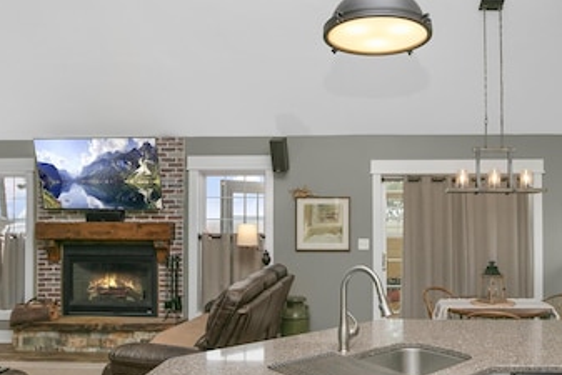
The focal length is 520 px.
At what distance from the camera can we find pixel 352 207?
19.6 feet

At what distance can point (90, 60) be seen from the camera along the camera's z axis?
569 cm

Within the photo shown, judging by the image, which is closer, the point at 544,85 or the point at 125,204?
the point at 544,85

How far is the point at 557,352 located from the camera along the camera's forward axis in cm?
207

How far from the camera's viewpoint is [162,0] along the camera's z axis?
4952 mm

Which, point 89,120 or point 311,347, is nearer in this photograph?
point 311,347

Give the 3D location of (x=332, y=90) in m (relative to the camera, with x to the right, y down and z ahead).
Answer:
(0.57, -1.02, 5.53)

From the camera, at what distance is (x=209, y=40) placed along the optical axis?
5238 mm

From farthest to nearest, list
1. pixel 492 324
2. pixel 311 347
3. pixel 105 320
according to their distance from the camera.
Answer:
pixel 105 320 → pixel 492 324 → pixel 311 347

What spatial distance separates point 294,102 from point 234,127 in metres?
0.83

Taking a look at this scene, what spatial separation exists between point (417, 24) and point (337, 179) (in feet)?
13.8

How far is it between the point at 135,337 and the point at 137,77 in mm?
2848

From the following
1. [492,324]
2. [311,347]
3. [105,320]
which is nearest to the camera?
[311,347]

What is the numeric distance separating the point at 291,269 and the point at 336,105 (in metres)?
1.97

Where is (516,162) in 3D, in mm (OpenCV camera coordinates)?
(2720, -292, 5667)

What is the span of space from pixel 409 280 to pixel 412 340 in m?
3.53

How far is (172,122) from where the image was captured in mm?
6232

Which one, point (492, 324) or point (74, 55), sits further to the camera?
point (74, 55)

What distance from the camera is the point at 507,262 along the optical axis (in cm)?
556

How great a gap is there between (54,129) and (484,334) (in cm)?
565

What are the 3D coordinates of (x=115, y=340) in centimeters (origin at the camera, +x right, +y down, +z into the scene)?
(-183, 175, 605)

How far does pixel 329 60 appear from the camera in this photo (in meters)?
5.22

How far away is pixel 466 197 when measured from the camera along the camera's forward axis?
5691 mm
